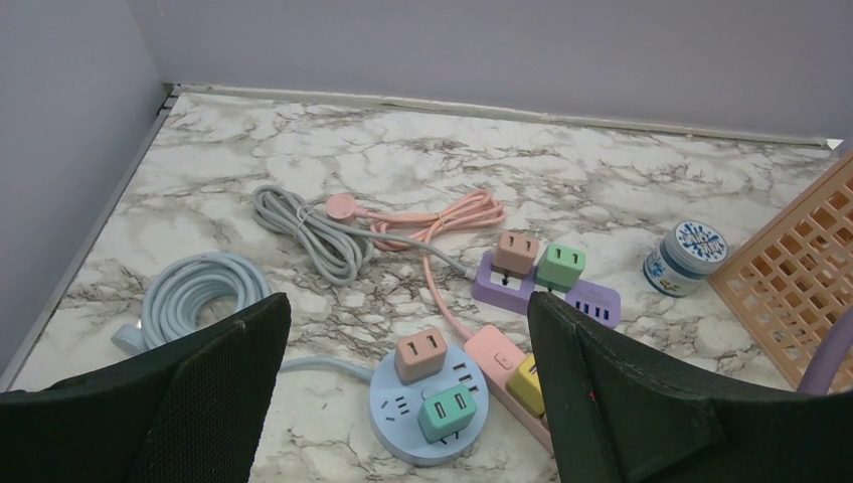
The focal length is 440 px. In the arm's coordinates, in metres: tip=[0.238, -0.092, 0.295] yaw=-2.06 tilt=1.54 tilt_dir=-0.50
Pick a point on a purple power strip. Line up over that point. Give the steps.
Purple power strip: pixel (590, 297)
Spot straight below the gripper: (382, 474)
Gap right in the image ≈ 0.214 m
Gap up in the image ≈ 0.170 m
Image right, in the arm's axes = (cos(yaw), sin(yaw)) = (cos(-2.06), sin(-2.06)) = (-0.470, -0.883)
Image up, in the arm's axes = (-sin(yaw), cos(yaw)) = (0.883, -0.470)
Move = gap right × image right + gap up × image up = 0.214 × (-0.470, -0.883) + 0.170 × (0.883, -0.470) = (0.050, -0.269) m
Target = tip + move = (0.238, -0.092) + (0.050, -0.269) = (0.288, -0.361) m
Length of the move = √(0.050² + (-0.269)²) = 0.274 m
Lined up to begin with (within 0.02 m)? 0.274 ≥ 0.02, so no
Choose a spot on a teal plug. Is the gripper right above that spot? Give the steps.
Teal plug: pixel (449, 410)
Spot straight below the gripper: (382, 474)
Gap right in the image ≈ 0.047 m
Gap up in the image ≈ 0.032 m
Image right, in the arm's axes = (cos(yaw), sin(yaw)) = (cos(-2.06), sin(-2.06)) = (-0.470, -0.883)
Image up, in the arm's axes = (-sin(yaw), cos(yaw)) = (0.883, -0.470)
Move = gap right × image right + gap up × image up = 0.047 × (-0.470, -0.883) + 0.032 × (0.883, -0.470) = (0.006, -0.057) m
Target = tip + move = (0.238, -0.092) + (0.006, -0.057) = (0.244, -0.149) m
Length of the move = √(0.006² + (-0.057)²) = 0.057 m
Lined up (within 0.02 m)? 0.057 ≥ 0.02, so no
